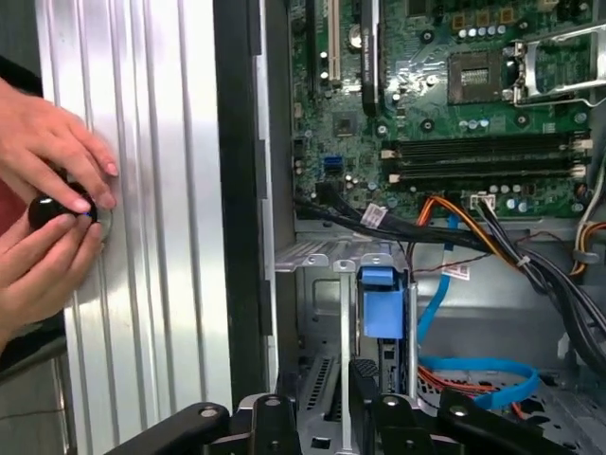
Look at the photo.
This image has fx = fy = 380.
**Note to self: check how much farther the spot at [82, 149] is from the camera than the spot at [230, 133]. Report lengths in centimeters. Leave out the unit.**
18.9

**Note to self: check how much farther the small black knob at [55, 210] is from the camera than the spot at [562, 102]. Report lengths in centimeters. Leave out the unit.**
7.0

**Note to self: check how much farther the spot at [58, 404] is from the camera than the spot at [166, 30]. Report lengths in centimeters. Leave out the unit.**
102.5

**Could you tell me how far apart the spot at [230, 133] and the small black knob at [55, 210] really are in centimeters? Leave out the unit.**
26.8

